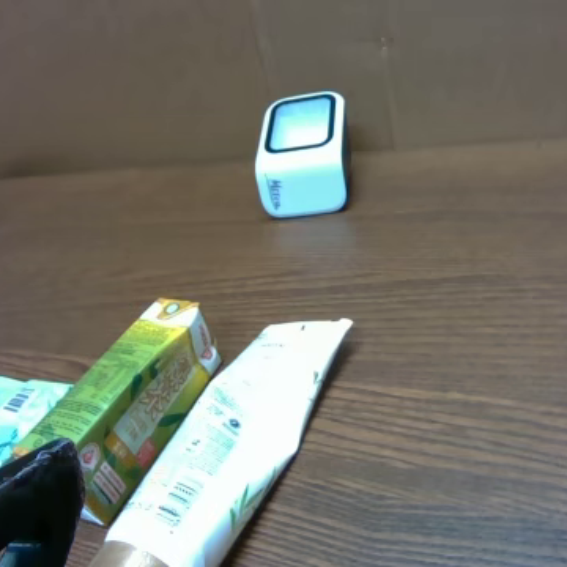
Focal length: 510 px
In the camera view, is neither 'the gripper is right of the tube' nor 'the tube is left of the gripper' false?
Yes
Relative to the tube, is a leftward gripper move in the camera view a move toward or away from it?
Toward
